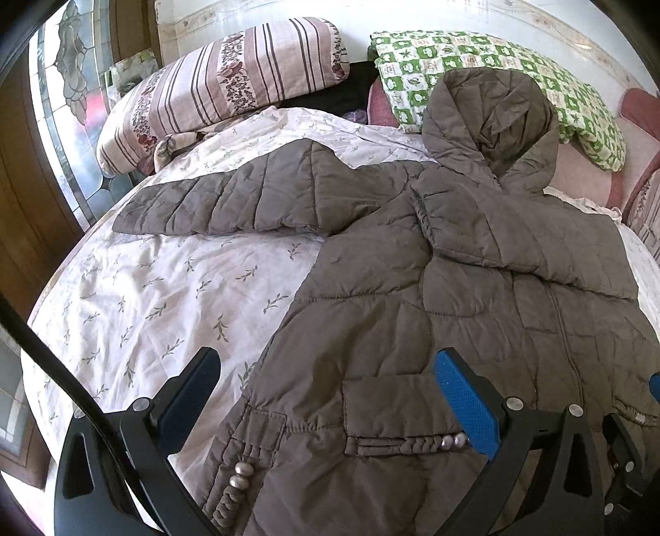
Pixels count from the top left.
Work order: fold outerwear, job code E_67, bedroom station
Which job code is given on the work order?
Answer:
The job code on the work order is E_67.
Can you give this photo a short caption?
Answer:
A quilted hooded jacket lies spread out on a bed, with two robot grippers in the foreground.
Give me the depth of the striped pillow at [223, 87]. No need to be exact.
Answer:
Close to 440 millimetres.
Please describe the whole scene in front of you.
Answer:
A padded brown-grey jacket is laid out on a bed with a white leaf-print sheet, one sleeve stretched out to the left. Pillows in striped and green patterned covers rest at the far side, and a stained-glass panel stands at the left. Black gripper jaws, some with blue pads, reach in from the bottom of the view.
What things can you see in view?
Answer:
I can see a hooded jacket, a leaf-print sheet, a striped pillow, a green and white patterned pillow, a stained-glass panel and black grippers with blue pads.
